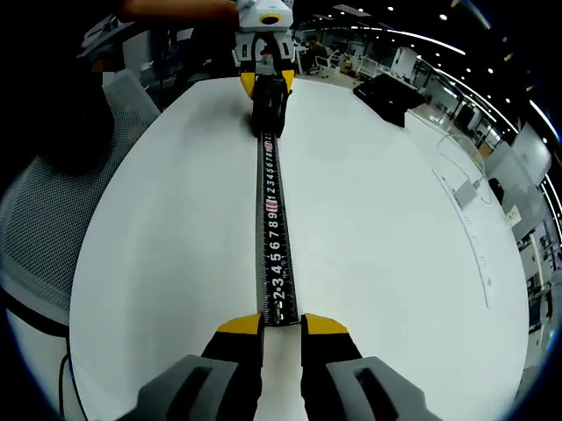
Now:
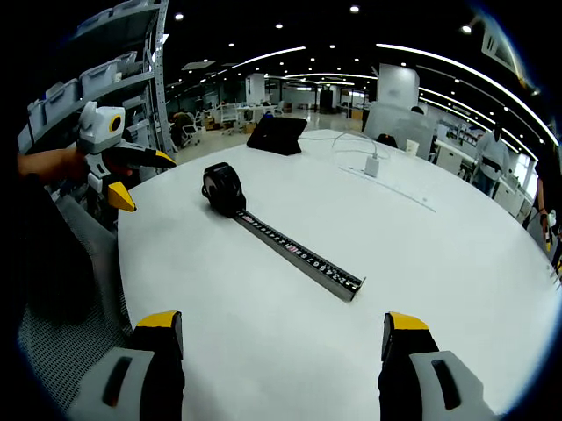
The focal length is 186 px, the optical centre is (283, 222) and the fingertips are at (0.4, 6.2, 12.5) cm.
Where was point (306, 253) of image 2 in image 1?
[280, 222]
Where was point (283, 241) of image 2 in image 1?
[272, 191]
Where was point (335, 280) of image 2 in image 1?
[270, 273]
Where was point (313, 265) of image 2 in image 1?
[268, 241]
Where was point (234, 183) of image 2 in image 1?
[272, 99]
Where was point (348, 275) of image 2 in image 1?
[287, 282]
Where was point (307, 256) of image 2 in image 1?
[277, 228]
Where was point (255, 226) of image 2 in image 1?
[265, 157]
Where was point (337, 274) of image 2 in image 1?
[278, 270]
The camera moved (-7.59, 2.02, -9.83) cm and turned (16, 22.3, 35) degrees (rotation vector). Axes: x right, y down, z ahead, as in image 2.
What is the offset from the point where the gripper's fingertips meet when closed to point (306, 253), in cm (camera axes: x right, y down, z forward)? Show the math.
Same point in image 1: (280, 222)
Lens distortion: small
Corrected for the turn = (280, 222) rotated by (-16, -22.3, -35) degrees = (224, 301)
Shift in x = 224 - 306 = -82 px
Pixels from centre = 224 - 283 = -59 px
Depth = (focal length · move right - pixels from centre · move ahead) / shift = (186 · (-7.59) - (-59) · (-9.83)) / (-82) = (-1411.74 - 579.97) / (-82) = -1991.71 / (-82) = 24.3 cm
Right of the camera = (x - centre x) · depth / focal length = (306 - 283) · 24.3 / 186 = 3.0 cm
Down from the camera = (y - centre y) · depth / focal length = (253 - 222) · 24.3 / 186 = 4.1 cm
Offset = (right, down, depth) - fingertips = (3.0, 4.1, 24.3) - (0.4, 6.2, 12.5) = (2.6, -2.1, 11.8) cm
Between the fingers? no
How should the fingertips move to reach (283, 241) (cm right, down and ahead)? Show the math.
Same point in image 1: (272, 191)
Lens distortion: small
Corrected for the turn = (272, 191) rotated by (-16, -22.3, -35) degrees = (196, 277)
Shift in x = 196 - 283 = -87 px
Pixels from centre = 196 - 283 = -87 px
Depth = (focal length · move right - pixels from centre · move ahead) / shift = (186 · (-7.59) - (-87) · (-9.83)) / (-87) = (-1411.74 - 855.21) / (-87) = -2266.95 / (-87) = 26.1 cm
Right of the camera = (x - centre x) · depth / focal length = (283 - 283) · 26.1 / 186 = 0.0 cm
Down from the camera = (y - centre y) · depth / focal length = (241 - 222) · 26.1 / 186 = 2.7 cm
Offset = (right, down, depth) - fingertips = (0.0, 2.7, 26.1) - (0.4, 6.2, 12.5) = (-0.4, -3.5, 13.6) cm
Between the fingers? no
